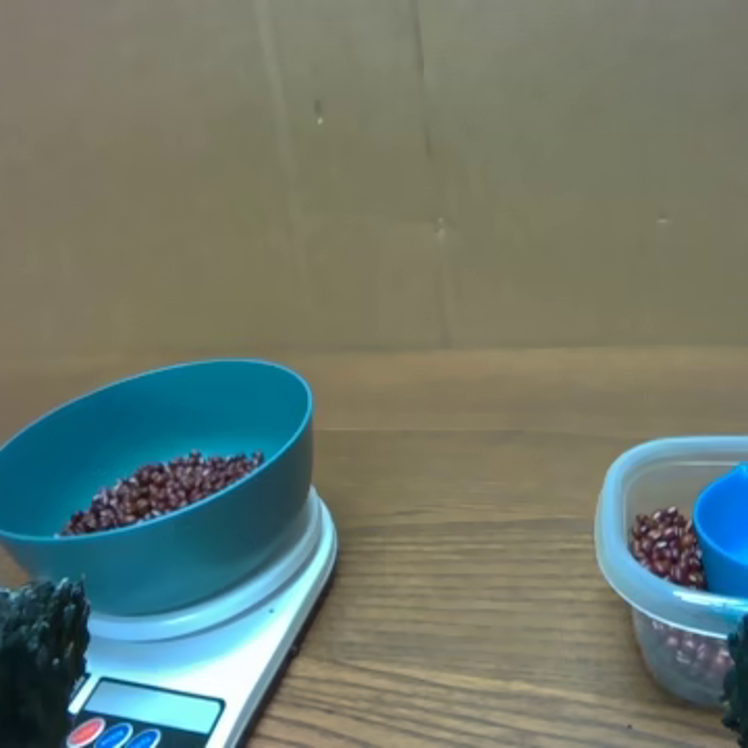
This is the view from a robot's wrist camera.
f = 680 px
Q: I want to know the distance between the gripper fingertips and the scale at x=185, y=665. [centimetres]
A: The fingertips are 25.7cm from the scale at x=185, y=665.
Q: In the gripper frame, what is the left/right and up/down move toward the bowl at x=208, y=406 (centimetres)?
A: The sideways and vertical offset from the gripper's axis to the bowl at x=208, y=406 is 13.3cm to the left and 12.4cm down.
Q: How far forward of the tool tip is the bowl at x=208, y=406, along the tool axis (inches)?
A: About 11.9in, forward only.
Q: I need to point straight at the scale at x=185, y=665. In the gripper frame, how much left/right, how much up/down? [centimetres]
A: The gripper should go 10.7cm to the left and 17.9cm down.
